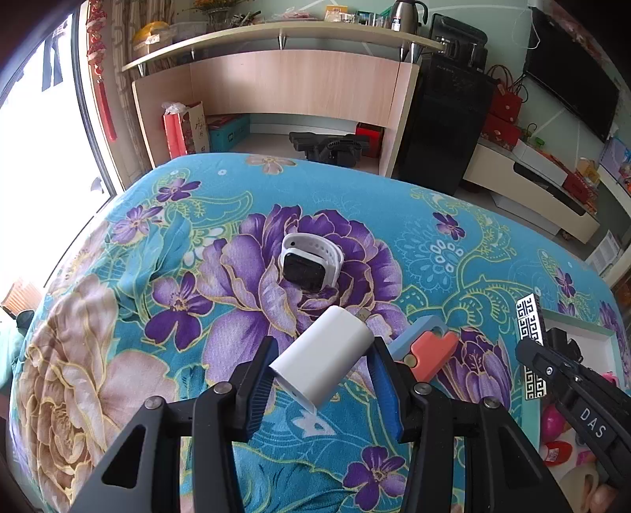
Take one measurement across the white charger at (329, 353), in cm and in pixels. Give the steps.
Physical span: about 2.5 cm
Edge pixels: (306, 330), (348, 372)
Span in the image = sqrt((348 - 306)^2 + (372 - 330)^2) = 59 px
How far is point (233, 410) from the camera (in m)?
0.068
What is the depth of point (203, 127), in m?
1.005
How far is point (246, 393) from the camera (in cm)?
7.3
